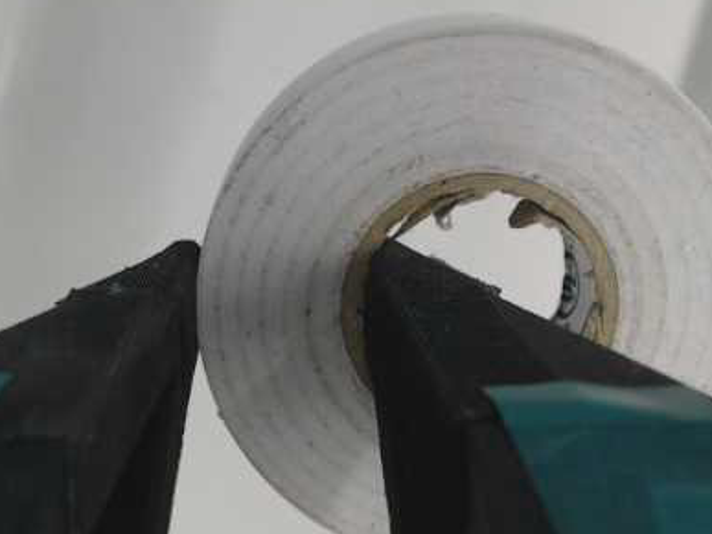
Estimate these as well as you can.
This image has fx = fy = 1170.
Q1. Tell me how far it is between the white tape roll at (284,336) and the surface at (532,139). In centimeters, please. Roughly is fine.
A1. About 4 centimeters.

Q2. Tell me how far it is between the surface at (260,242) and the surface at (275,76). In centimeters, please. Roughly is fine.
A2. About 15 centimeters.

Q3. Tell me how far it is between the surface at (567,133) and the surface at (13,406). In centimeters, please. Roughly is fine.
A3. About 8 centimeters.

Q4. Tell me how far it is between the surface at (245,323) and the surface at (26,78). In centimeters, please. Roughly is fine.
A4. About 16 centimeters.

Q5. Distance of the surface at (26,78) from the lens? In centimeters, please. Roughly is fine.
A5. 28 centimeters.

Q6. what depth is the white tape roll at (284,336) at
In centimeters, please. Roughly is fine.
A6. Depth: 15 centimeters.

